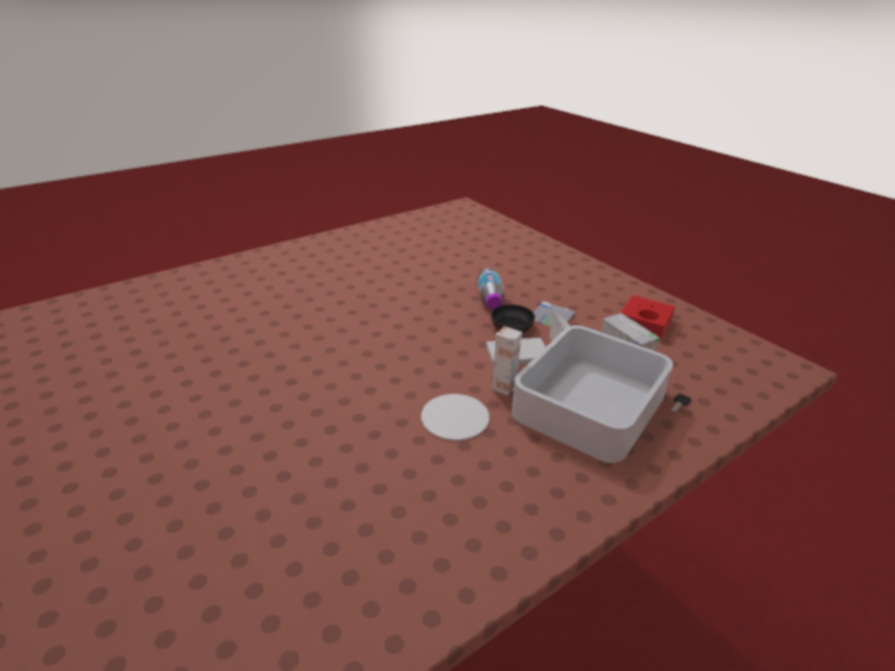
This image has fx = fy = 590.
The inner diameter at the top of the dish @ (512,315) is 7.9 cm.
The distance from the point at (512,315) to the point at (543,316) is 5.9 cm.
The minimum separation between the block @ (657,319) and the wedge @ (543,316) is 8.2 cm.
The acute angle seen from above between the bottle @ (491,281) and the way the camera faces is 3 degrees.
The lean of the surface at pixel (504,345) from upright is 1 degree.
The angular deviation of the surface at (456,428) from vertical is 90 degrees.
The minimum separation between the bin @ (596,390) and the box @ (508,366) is 2.0 cm.
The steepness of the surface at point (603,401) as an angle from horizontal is 0 degrees.
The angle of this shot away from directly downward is 57 degrees.
